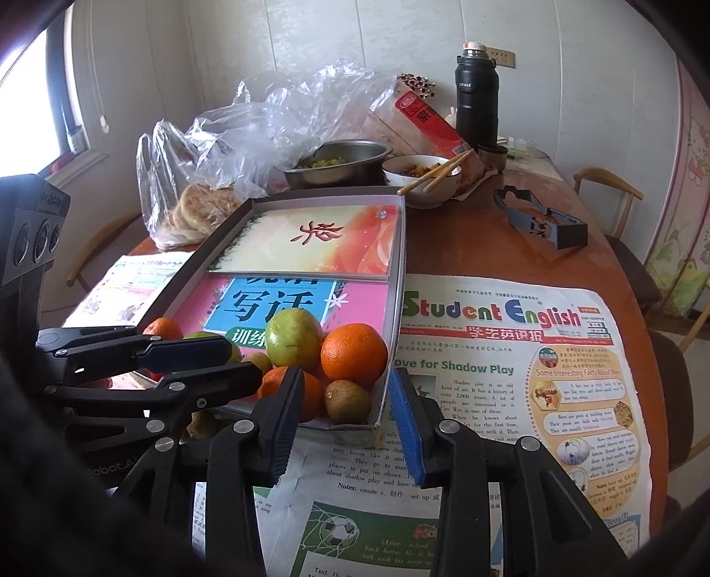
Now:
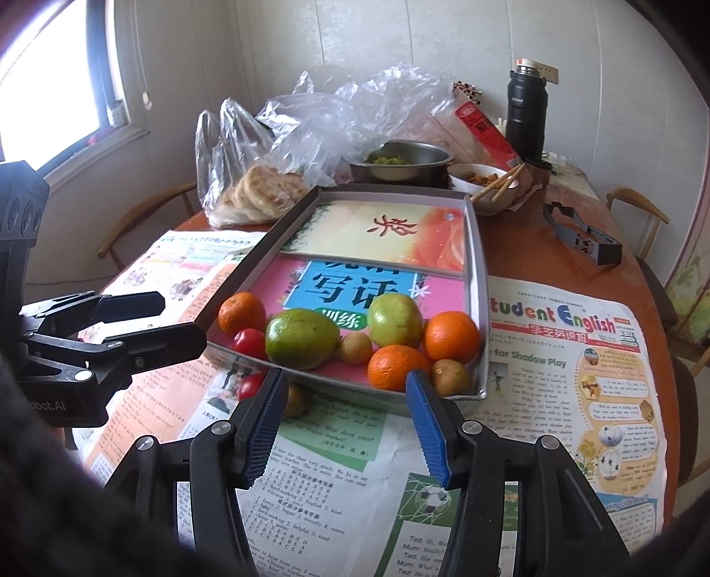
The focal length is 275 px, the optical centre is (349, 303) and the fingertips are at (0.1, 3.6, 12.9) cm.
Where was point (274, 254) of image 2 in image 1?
[202, 274]
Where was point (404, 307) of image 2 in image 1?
[295, 324]
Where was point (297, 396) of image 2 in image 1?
[202, 422]
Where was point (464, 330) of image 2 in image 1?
[361, 346]
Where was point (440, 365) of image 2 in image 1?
[331, 389]
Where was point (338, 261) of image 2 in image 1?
[258, 276]
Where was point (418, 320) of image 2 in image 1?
[313, 337]
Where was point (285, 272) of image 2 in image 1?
[210, 292]
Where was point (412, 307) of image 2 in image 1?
[305, 324]
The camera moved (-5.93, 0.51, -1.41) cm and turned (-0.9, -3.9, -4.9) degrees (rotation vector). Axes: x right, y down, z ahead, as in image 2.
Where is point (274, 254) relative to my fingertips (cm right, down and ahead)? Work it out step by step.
In image 1: (202, 274)
Lens distortion: too large to triangulate
Depth: about 31.0 cm
Right of the camera: about -8.8 cm
Down from the camera: about -5.7 cm
From the fingertips = (right, down, depth) - fingertips = (-8.8, -5.7, 31.0) - (0.1, 3.6, 12.9) = (-8.9, -9.3, 18.1) cm
Is that point where the fingertips would close? no
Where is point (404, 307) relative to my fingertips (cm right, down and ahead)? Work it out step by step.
In image 1: (295, 324)
Lens distortion: small
Without the rotation = (295, 324) rotated by (0.9, 3.9, 4.9) degrees = (313, 316)
Shift in x = 313 - 404 = -91 px
Pixels from centre = 313 - 349 = -36 px
Depth = (focal length * move right - pixels from centre * move ahead) / shift = (275 * (-5.93) - (-36) * (-1.41)) / (-91) = (-1630.75 - 50.76) / (-91) = -1681.51 / (-91) = 18.5 cm
Right of the camera = (x - centre x) * depth / focal length = (404 - 349) * 18.5 / 275 = 3.7 cm
Down from the camera = (y - centre y) * depth / focal length = (307 - 303) * 18.5 / 275 = 0.3 cm
From the fingertips = (right, down, depth) - fingertips = (3.7, 0.3, 18.5) - (0.1, 3.6, 12.9) = (3.6, -3.3, 5.6) cm
Is that point where the fingertips would close? no
